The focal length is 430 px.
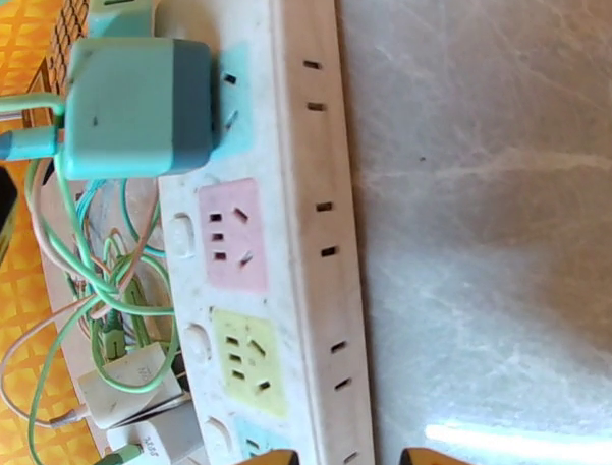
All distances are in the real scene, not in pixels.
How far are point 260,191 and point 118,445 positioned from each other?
0.605 ft

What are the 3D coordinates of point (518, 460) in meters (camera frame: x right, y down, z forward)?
(0.066, 0.073, 0.109)

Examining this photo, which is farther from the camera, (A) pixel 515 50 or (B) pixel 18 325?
(B) pixel 18 325

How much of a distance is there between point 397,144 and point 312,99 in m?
0.029

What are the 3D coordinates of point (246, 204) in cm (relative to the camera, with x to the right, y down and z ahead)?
(-1.8, -0.8, 12.8)

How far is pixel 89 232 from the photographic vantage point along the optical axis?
0.349m

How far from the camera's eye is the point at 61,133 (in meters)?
0.113

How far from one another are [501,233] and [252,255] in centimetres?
7.3

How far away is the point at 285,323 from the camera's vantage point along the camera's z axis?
0.124 metres

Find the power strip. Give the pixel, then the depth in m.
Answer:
(298,240), 0.119 m

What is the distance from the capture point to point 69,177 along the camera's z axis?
11.1cm

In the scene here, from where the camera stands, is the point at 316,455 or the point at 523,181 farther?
the point at 316,455

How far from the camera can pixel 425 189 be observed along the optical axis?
0.121 metres

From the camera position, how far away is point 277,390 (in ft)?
0.435

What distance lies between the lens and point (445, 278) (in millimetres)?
121

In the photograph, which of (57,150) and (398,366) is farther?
(398,366)

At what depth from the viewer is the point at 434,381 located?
12.8cm

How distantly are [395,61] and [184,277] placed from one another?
0.108 metres
